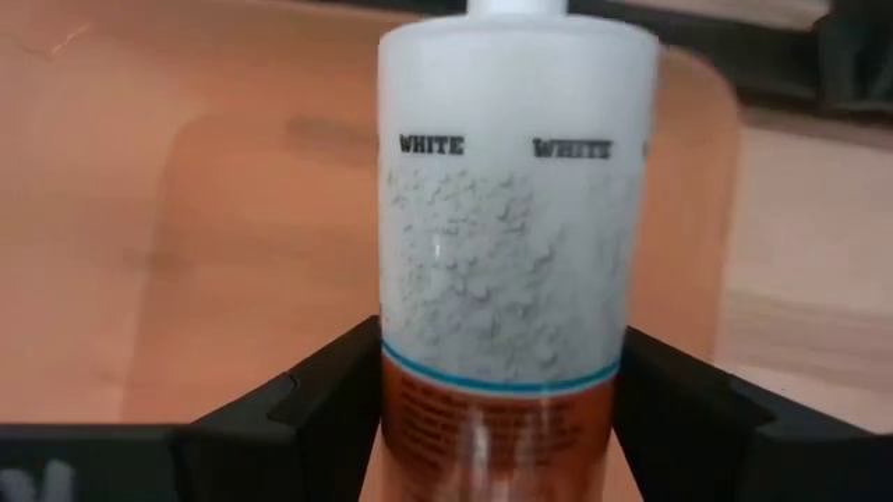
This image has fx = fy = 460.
Report the orange tube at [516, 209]'s offset above or below the gripper's aim line in the gripper frame. [inches] Use a full sentence.
For the arm to point straight at the orange tube, its up/down shift in the gripper's own frame is 1.5 in up.
